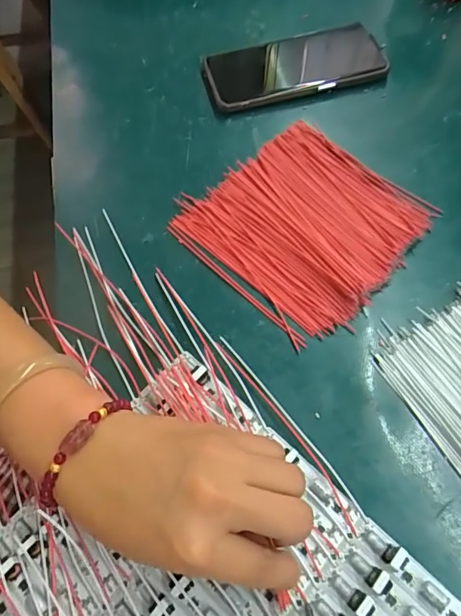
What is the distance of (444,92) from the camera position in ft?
1.31

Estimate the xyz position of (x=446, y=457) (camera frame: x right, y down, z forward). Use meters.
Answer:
(0.131, 0.091, 0.275)

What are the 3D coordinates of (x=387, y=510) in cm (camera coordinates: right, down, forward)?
(9.1, 11.8, 26.4)

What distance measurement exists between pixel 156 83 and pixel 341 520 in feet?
1.32

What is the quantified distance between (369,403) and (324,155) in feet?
0.67

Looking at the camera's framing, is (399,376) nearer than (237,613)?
No

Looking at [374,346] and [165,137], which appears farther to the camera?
[165,137]

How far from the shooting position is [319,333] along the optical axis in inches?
12.41

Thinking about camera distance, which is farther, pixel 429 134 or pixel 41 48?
pixel 41 48

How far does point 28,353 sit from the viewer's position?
0.824ft

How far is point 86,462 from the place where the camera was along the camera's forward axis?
0.22 meters

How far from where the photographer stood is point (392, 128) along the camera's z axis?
400mm

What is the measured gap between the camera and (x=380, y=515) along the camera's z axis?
26.4 cm

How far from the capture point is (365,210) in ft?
1.13

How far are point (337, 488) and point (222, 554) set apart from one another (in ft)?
0.33

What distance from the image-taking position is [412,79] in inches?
16.46

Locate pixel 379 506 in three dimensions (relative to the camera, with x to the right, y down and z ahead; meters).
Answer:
(0.087, 0.116, 0.266)

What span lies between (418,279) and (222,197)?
0.16 meters

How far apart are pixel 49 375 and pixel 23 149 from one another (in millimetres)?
1207

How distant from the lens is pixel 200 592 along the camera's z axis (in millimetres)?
250

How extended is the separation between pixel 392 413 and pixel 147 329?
0.570 feet

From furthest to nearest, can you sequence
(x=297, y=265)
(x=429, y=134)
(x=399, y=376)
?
1. (x=429, y=134)
2. (x=297, y=265)
3. (x=399, y=376)

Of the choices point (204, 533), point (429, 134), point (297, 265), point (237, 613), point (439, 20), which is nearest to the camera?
point (204, 533)
